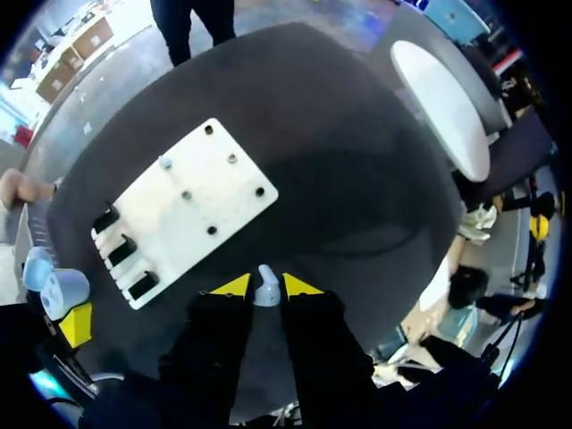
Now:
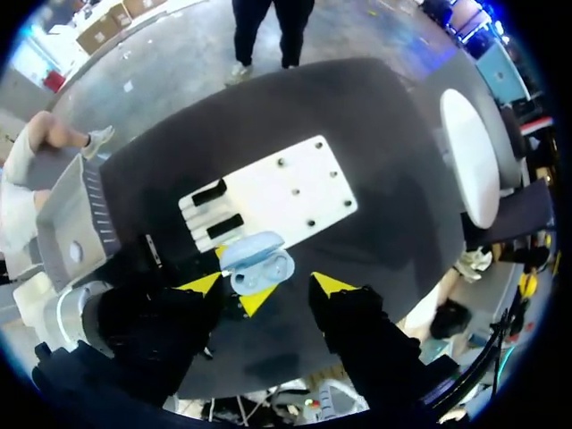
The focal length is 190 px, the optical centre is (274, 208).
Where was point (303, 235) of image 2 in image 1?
[208, 248]
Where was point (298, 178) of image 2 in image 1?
[188, 177]
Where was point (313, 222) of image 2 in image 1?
[214, 229]
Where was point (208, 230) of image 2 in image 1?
[110, 257]
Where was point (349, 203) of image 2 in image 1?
[262, 191]
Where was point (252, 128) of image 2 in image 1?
[142, 137]
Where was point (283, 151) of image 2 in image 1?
[169, 151]
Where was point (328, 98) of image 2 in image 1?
[225, 75]
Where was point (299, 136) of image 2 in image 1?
[189, 127]
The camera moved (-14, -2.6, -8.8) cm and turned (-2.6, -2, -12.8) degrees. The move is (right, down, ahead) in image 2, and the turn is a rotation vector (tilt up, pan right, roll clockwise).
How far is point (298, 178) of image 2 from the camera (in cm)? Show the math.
In image 1: (188, 177)
Lens distortion: too large to triangulate
Depth ~ 33.1 cm
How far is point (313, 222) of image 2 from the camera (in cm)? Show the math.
In image 1: (214, 229)
Lens distortion: small
Corrected for the turn = (214, 229) rotated by (2.6, 2, 12.8) degrees = (219, 207)
Disparity in x = 219 - 313 = -94 px
Pixels from centre = 219 - 274 = -55 px
Depth = (focal length * move right - pixels from centre * move ahead) / disparity = (190 * (-14) - (-55) * (-8.8)) / (-94) = (-2660 - 484) / (-94) = -3144 / (-94) = 33.4 cm
